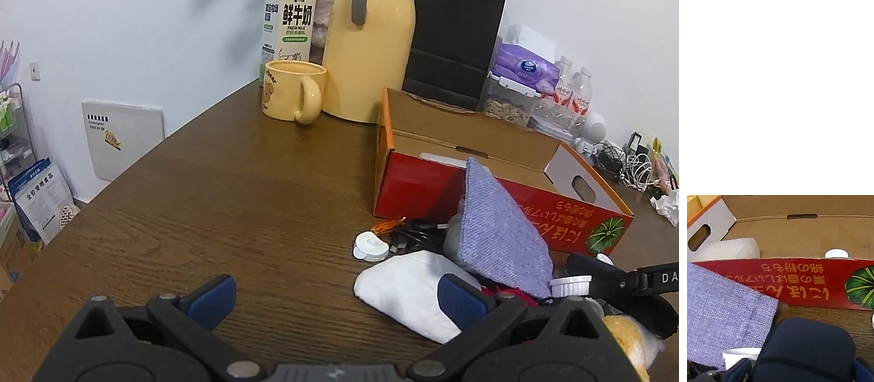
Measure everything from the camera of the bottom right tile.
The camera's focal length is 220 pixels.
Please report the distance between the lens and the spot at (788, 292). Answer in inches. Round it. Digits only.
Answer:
9
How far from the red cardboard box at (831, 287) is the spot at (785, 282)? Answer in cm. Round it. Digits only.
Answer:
5
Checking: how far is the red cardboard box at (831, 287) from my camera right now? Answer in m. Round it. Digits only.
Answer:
0.20
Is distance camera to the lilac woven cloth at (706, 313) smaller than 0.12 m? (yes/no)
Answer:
No
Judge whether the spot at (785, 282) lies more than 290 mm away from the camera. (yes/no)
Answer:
No
